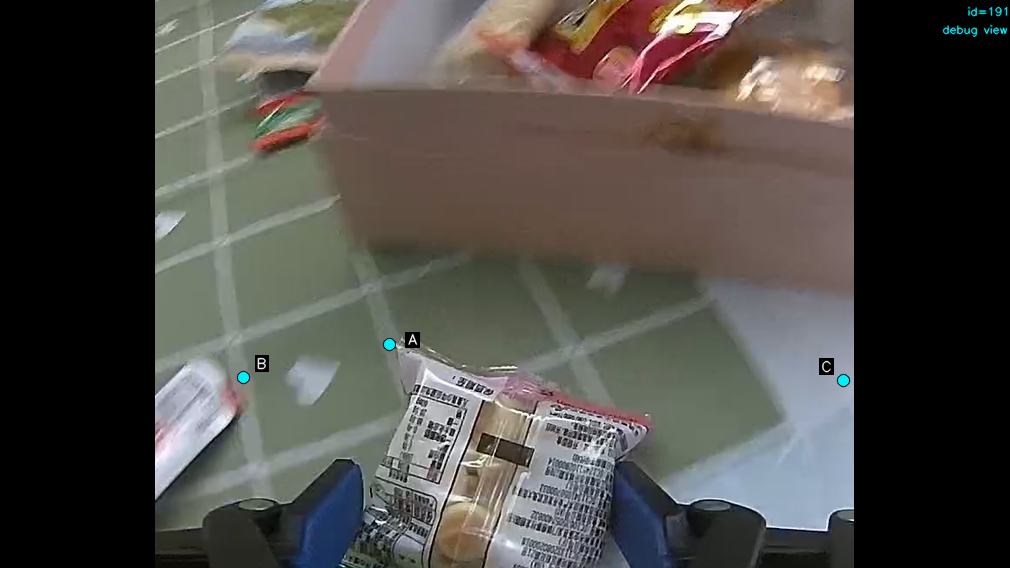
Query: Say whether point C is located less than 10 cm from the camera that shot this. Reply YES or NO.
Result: NO
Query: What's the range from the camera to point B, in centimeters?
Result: 19.5 cm
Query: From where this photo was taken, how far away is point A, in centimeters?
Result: 19.9 cm
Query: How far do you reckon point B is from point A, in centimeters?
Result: 4.9 cm
